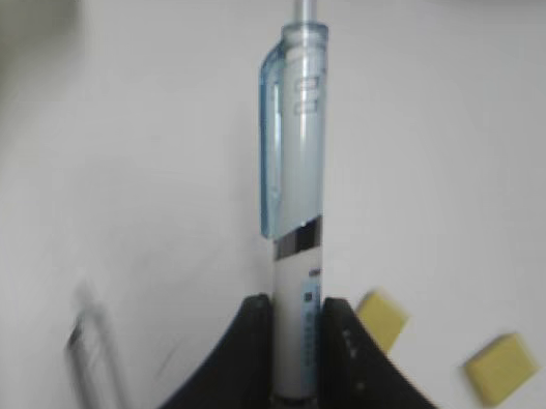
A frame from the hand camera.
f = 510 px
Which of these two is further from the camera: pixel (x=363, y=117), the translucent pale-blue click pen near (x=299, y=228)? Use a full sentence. Depth comparison of pixel (x=363, y=117) and the translucent pale-blue click pen near (x=299, y=228): the farther is pixel (x=363, y=117).
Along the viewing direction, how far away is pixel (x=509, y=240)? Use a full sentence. From the lens, pixel (x=509, y=240) is about 26.7cm away.
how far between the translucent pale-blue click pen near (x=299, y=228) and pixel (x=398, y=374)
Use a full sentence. The estimated distance from pixel (x=398, y=374) to the translucent pale-blue click pen near (x=299, y=228) is 4.2cm.
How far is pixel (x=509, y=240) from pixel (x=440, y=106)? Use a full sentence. From pixel (x=509, y=240) to pixel (x=440, y=106) it is 8.1cm.
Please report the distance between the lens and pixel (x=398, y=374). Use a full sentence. Pixel (x=398, y=374) sits 8.5cm from the camera.
